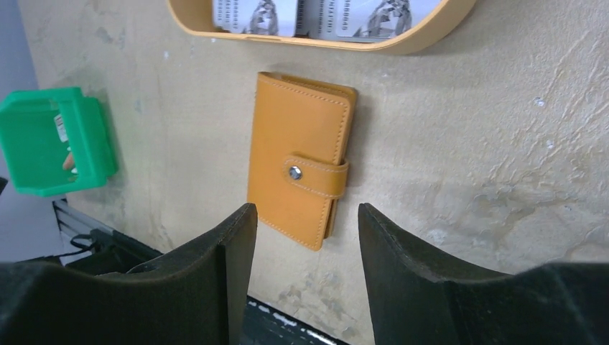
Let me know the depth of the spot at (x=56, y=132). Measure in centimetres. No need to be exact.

47 centimetres

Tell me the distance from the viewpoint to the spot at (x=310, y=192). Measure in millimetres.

199 millimetres

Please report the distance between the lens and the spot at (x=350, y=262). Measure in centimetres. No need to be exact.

22 centimetres

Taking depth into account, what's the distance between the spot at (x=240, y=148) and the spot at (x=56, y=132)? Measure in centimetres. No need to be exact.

39 centimetres

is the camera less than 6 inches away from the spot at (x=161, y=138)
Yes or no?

no

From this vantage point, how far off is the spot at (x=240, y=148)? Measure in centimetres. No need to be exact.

26 centimetres

